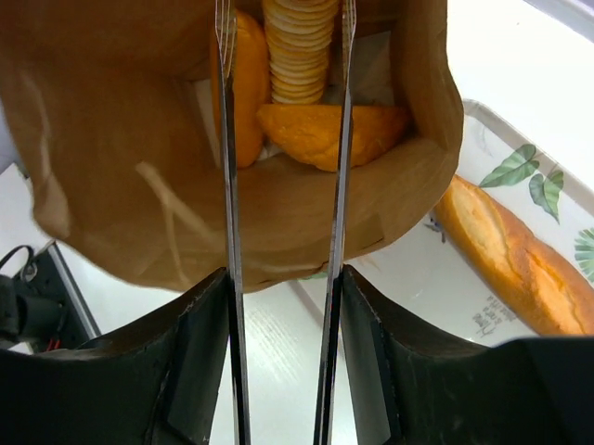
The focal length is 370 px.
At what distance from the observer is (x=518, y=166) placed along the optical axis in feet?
1.305

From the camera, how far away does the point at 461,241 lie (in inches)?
14.45

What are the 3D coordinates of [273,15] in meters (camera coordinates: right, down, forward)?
(-0.020, -0.169, 0.293)

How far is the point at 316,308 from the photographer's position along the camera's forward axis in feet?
1.384

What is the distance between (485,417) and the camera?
40mm

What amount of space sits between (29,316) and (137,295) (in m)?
0.128

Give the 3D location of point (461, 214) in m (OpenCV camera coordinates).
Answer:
(0.160, -0.010, 0.359)

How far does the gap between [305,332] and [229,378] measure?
0.108 meters

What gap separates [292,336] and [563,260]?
28.4 cm

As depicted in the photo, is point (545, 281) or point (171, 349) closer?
point (171, 349)

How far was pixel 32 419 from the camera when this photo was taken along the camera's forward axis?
0.043m

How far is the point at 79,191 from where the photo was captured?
24.7cm

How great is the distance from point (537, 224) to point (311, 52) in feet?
0.944

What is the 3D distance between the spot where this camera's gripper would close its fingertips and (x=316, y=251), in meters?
0.092

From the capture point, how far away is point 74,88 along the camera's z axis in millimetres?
257

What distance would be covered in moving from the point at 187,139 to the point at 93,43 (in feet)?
0.434

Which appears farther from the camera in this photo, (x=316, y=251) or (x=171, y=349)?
(x=316, y=251)

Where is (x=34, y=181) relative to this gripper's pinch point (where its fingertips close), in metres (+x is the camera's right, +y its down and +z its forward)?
(-0.156, -0.046, 0.073)

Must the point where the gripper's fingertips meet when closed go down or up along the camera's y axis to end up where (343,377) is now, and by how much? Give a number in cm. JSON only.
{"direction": "down", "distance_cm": 14.7}

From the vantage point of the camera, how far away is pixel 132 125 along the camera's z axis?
0.314 m

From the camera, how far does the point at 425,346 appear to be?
69 millimetres

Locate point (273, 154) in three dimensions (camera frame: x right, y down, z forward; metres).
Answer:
(-0.030, -0.083, 0.430)

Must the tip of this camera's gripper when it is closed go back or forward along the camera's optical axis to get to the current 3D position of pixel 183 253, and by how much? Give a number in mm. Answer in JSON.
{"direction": "forward", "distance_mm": 95}

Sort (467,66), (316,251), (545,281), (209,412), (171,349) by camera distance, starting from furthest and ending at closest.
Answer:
1. (467,66)
2. (545,281)
3. (316,251)
4. (209,412)
5. (171,349)

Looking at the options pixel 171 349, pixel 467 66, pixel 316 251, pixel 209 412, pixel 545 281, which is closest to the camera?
pixel 171 349

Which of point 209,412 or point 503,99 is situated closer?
point 209,412

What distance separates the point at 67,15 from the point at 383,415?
11.43 inches
